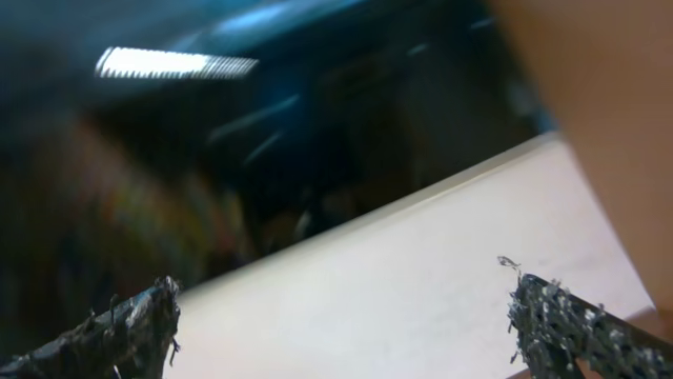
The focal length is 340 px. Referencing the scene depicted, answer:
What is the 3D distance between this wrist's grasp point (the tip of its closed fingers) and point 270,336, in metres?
0.594

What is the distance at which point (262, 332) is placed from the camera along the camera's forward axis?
62.7 cm

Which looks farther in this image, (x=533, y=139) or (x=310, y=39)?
(x=310, y=39)

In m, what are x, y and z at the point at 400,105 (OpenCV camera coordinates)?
(0.173, -0.212, 0.882)

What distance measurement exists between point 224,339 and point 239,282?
0.106 m

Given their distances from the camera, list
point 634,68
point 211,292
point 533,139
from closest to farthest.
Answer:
point 634,68 < point 211,292 < point 533,139

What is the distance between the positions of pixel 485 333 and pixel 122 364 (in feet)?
2.279

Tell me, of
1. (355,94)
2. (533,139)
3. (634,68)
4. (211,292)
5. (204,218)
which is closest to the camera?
(634,68)

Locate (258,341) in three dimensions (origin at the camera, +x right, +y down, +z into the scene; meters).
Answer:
(-0.138, 0.283, 0.625)

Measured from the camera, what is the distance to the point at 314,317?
2.077 feet

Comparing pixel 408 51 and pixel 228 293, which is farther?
pixel 408 51

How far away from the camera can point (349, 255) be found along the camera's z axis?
25.45 inches

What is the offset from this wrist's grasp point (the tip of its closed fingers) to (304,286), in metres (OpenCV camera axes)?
(-0.054, 0.150, 0.543)

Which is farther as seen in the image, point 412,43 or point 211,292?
point 412,43

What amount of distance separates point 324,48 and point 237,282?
62.0 cm

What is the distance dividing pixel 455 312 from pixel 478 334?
0.196ft

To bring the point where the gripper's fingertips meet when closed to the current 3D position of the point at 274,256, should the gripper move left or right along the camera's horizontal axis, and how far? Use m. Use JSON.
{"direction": "left", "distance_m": 0.111}

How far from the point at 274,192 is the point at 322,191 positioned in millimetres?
118

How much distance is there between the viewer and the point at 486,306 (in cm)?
64.5

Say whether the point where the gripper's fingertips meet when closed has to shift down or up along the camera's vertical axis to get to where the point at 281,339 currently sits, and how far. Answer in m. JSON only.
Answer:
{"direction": "down", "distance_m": 0.244}

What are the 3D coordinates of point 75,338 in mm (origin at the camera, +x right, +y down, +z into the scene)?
(-53, 31, 69)

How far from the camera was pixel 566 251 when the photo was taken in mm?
659

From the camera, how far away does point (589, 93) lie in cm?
57.5

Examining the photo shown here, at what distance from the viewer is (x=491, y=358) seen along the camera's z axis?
63.6cm

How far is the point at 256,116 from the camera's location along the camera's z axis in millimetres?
887

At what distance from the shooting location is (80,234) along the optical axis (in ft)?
2.641

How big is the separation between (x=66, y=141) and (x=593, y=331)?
1.058 meters
